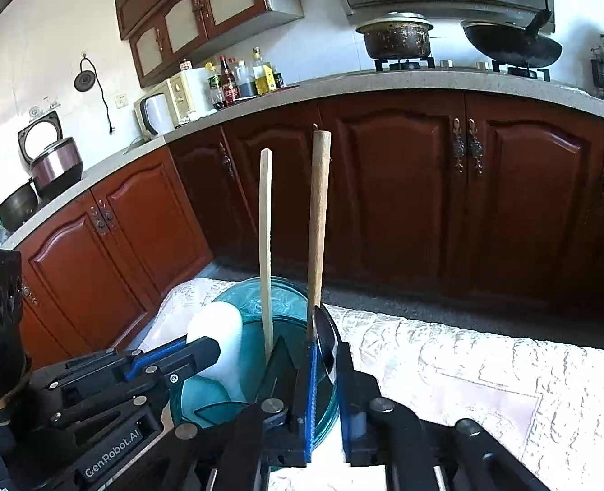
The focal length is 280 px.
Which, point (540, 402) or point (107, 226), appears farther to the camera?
point (107, 226)

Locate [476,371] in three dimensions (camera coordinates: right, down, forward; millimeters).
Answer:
(144, 100, 179)

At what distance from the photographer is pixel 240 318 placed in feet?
0.607

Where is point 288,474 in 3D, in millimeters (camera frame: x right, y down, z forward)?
(-16, 200, 184)

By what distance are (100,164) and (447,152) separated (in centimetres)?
154.1

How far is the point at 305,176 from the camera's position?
2.950ft

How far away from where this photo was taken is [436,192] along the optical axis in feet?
2.288

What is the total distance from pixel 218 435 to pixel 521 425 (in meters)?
0.237

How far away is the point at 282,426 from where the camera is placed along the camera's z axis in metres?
0.068

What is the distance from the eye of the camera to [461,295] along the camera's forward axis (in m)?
0.831

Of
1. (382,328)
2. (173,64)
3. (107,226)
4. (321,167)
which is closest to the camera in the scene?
(321,167)

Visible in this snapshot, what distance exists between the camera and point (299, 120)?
0.789 metres

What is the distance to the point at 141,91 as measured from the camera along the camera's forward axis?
1.402m

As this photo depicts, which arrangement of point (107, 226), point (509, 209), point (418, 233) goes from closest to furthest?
1. point (509, 209)
2. point (418, 233)
3. point (107, 226)

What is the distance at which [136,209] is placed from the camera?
3.477 ft

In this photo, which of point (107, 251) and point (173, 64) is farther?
point (173, 64)

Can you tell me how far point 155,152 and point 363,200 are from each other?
93.8 centimetres

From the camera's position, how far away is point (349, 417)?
0.218ft

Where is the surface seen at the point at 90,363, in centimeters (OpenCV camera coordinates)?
(-13.5, 6.7, 12.6)

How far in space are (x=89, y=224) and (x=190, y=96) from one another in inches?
29.98

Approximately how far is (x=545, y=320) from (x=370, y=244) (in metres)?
0.721

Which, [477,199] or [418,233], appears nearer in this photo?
[477,199]

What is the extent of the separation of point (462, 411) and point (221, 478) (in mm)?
217
